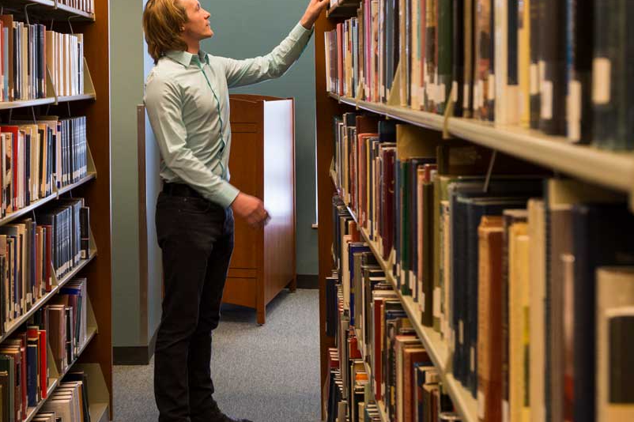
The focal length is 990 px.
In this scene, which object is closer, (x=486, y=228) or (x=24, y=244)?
(x=486, y=228)

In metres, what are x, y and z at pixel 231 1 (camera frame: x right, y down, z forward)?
(-0.56, -1.37, 6.38)

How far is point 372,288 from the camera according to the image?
247 centimetres

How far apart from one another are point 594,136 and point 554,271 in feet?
0.44

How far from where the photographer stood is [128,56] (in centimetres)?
484

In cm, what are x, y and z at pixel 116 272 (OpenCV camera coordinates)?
(-100, 31, 488)

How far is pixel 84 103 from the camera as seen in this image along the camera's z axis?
13.2 ft

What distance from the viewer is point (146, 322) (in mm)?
4882

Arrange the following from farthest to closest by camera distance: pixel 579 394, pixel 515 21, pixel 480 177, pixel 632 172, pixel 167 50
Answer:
pixel 167 50 > pixel 480 177 > pixel 515 21 > pixel 579 394 > pixel 632 172

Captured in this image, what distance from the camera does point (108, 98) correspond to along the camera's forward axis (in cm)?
399

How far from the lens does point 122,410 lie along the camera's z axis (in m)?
4.20

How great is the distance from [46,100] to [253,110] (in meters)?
2.32

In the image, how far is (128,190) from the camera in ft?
15.9

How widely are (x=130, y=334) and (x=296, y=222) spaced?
1.94 meters

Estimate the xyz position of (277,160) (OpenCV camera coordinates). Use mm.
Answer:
(-236, -297, 5818)

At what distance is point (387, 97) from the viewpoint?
2150mm

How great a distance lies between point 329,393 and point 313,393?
563 mm

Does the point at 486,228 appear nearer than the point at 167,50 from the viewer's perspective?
Yes

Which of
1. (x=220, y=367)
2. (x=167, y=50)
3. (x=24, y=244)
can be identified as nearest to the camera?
(x=24, y=244)

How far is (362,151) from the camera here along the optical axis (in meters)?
2.65

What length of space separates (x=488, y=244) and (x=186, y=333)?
8.41 feet

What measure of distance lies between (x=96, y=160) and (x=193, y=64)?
73 cm

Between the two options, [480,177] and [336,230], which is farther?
[336,230]
